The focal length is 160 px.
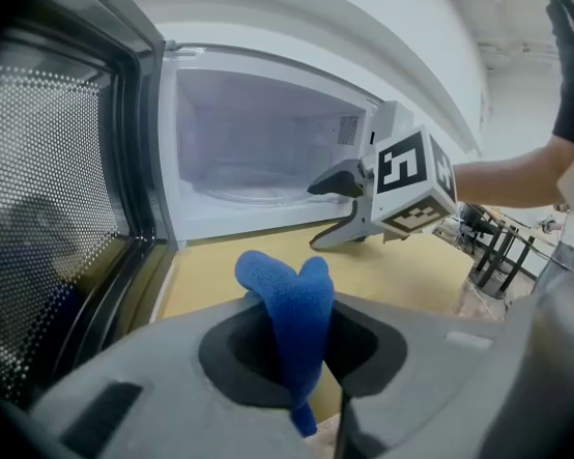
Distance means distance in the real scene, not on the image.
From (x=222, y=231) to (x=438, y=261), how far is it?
387 mm

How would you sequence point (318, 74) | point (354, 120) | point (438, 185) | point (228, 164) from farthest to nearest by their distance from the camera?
point (228, 164) → point (354, 120) → point (318, 74) → point (438, 185)

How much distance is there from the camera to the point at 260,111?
0.353 metres

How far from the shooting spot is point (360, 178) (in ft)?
0.618

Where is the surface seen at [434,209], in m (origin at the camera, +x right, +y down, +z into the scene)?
(0.124, -0.014, 0.099)

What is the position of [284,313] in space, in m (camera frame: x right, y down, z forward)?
(-0.002, 0.042, 0.074)

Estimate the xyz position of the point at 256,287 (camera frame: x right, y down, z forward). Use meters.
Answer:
(-0.016, 0.030, 0.080)

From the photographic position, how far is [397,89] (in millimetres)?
551

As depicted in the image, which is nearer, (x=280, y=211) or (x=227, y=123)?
(x=280, y=211)

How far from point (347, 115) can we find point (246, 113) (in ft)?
0.886

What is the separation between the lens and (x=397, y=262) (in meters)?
0.221

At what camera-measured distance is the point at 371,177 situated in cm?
15.7

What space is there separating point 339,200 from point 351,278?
0.518 feet

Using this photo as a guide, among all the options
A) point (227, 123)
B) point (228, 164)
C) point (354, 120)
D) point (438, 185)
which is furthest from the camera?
point (228, 164)

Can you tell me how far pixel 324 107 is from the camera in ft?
0.819

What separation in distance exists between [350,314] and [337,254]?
16.7 centimetres

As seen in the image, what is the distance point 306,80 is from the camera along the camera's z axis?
151 mm

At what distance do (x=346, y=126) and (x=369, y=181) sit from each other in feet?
0.575

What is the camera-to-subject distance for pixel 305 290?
72 mm

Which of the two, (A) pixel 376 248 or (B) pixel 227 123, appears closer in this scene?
(A) pixel 376 248

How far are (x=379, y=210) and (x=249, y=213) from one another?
16.8 centimetres

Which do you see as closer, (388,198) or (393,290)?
(388,198)

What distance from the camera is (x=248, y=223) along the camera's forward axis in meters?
0.229
